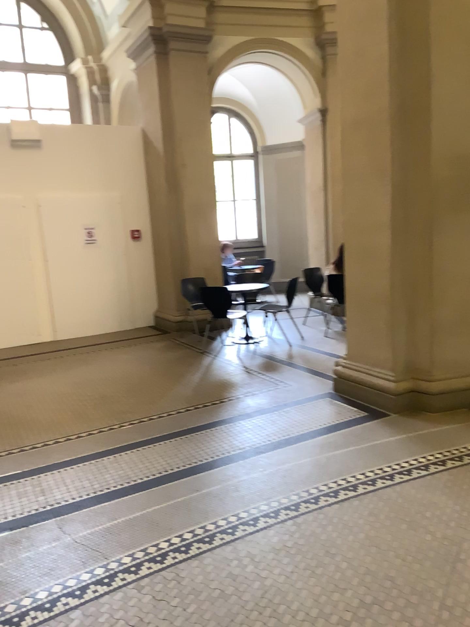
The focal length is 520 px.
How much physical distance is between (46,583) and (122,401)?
2407mm

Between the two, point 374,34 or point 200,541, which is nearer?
point 200,541

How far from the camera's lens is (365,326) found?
4.25m

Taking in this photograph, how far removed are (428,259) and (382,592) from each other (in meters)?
2.49

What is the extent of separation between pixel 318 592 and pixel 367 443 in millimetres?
1487

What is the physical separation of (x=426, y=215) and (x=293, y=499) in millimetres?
2270

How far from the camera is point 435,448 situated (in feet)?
10.8

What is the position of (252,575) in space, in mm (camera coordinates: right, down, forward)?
(68, 1110, 2201)

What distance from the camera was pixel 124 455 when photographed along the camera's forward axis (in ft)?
11.5

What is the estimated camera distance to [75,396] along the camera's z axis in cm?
482

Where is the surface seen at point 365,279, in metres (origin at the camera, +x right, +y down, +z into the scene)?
(1.02, -0.26, 4.16)

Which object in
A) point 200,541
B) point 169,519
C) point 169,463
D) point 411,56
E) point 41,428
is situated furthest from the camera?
point 41,428

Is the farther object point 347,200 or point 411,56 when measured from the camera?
point 347,200

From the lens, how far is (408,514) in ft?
8.44

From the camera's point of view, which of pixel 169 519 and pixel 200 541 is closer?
pixel 200 541

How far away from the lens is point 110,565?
2.33 metres

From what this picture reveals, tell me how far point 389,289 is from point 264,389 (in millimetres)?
1469

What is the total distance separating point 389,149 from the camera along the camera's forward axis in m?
3.82

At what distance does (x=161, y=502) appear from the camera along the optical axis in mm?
2852

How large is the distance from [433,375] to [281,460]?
146 cm

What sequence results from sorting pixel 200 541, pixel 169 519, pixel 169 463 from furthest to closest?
pixel 169 463
pixel 169 519
pixel 200 541

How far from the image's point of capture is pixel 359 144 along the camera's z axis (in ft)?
13.0

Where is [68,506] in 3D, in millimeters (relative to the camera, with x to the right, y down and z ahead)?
(-915, 1067, 2857)
